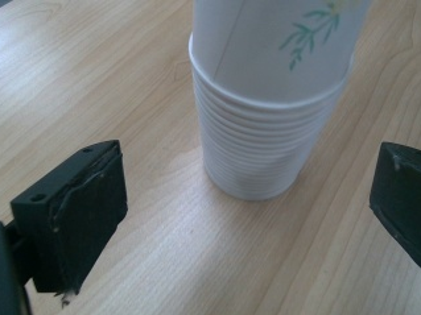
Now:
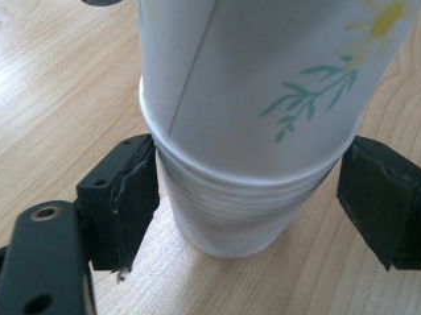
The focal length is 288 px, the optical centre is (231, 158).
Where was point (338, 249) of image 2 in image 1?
[345, 191]
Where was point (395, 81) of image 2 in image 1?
[406, 54]
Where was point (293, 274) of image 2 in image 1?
[306, 208]
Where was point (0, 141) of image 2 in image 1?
[67, 100]
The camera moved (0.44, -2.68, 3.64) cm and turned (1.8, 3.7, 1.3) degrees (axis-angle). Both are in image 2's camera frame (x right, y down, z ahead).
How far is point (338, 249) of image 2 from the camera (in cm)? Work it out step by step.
In image 1: (345, 191)
Lens distortion: small
Corrected for the turn = (345, 191) rotated by (-1.8, -3.7, -1.3) degrees = (325, 197)
Parallax in y = 197 - 249 = -52 px
Pixels from centre = 197 - 158 = 39 px
Depth = (focal length * move down - pixels from centre * move ahead) / parallax = (288 * (-2.68) - 39 * 3.64) / (-52) = (-771.84 - 141.96) / (-52) = -913.8 / (-52) = 17.6 cm
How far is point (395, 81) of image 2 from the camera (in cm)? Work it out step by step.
In image 1: (406, 54)
Lens distortion: small
Corrected for the turn = (406, 54) rotated by (-1.8, -3.7, -1.3) degrees = (378, 64)
Parallax in x = 378 - 395 = -17 px
Pixels from centre = 378 - 231 = 147 px
Depth = (focal length * move right - pixels from centre * move ahead) / parallax = (288 * 0.44 - 147 * 3.64) / (-17) = (126.72 - 535.08) / (-17) = -408.36 / (-17) = 24.0 cm
